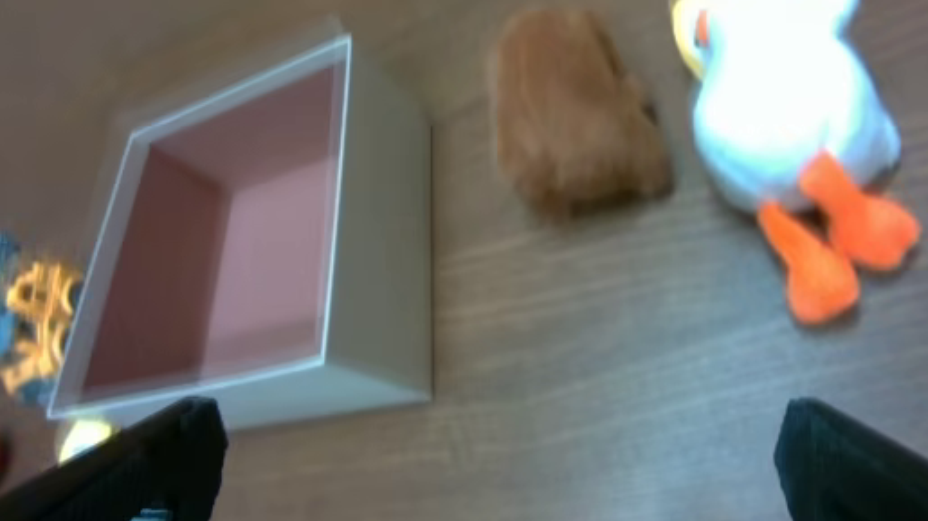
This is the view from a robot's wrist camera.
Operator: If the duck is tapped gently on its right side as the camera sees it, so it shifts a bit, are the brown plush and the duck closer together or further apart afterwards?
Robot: Closer together.
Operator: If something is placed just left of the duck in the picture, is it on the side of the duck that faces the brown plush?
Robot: Yes.
